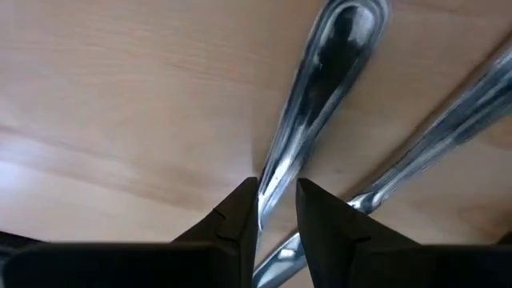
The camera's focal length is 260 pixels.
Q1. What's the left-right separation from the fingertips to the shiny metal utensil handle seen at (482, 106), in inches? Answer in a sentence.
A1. With respect to the gripper tips, the lateral displacement of the shiny metal utensil handle seen at (482, 106) is 2.5 in right.

